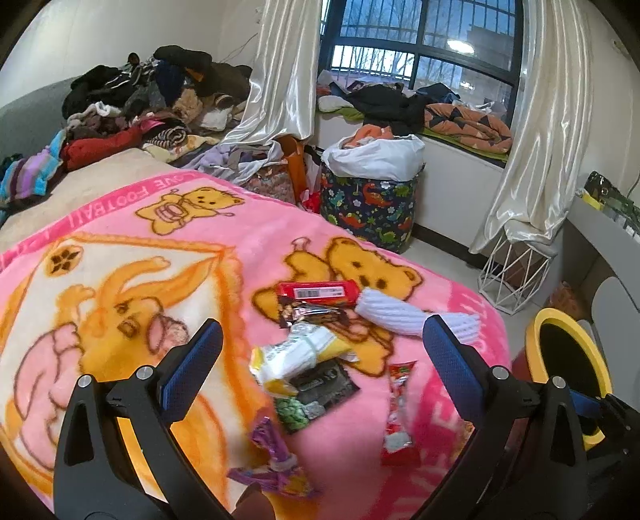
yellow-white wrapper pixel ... (295, 356)
